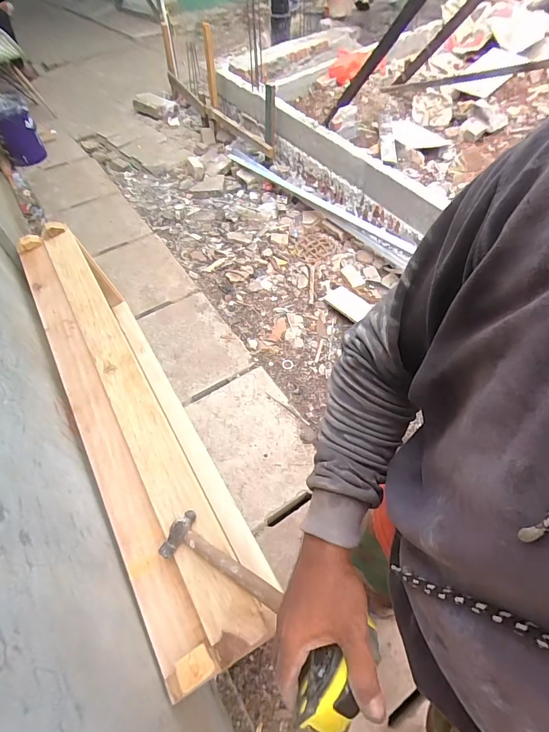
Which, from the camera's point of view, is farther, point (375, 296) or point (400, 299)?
point (375, 296)

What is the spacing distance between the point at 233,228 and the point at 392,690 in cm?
228.7

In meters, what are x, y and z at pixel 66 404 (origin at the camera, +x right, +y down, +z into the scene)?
(-0.605, 0.114, 1.066)

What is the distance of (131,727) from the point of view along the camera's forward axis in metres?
0.514

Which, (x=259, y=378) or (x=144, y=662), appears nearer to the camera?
(x=144, y=662)

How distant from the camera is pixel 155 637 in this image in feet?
2.321

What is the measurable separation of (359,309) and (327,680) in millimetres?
1642

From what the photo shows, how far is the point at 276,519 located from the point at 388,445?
1.012m

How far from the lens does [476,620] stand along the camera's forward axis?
0.240 m

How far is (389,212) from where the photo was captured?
6.802 feet

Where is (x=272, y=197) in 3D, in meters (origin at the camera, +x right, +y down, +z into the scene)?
(-0.015, -1.172, 2.539)

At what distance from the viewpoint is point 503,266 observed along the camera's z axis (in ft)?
0.668

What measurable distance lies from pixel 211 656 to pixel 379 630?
64.2 centimetres

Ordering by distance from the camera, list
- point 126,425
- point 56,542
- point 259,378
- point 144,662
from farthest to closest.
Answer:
point 259,378
point 126,425
point 144,662
point 56,542

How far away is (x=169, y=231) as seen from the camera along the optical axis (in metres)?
2.335

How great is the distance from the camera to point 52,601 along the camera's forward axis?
0.486 meters

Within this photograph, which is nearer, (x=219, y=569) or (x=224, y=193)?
(x=219, y=569)

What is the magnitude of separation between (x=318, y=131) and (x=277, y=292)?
44.74 inches

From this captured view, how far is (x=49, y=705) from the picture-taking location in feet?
1.255

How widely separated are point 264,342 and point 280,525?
85.2cm

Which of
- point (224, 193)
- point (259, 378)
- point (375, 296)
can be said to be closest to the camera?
point (259, 378)

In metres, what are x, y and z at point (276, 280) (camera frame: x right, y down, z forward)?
(0.009, -0.470, 2.023)

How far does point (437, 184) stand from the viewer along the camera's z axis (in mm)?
2069
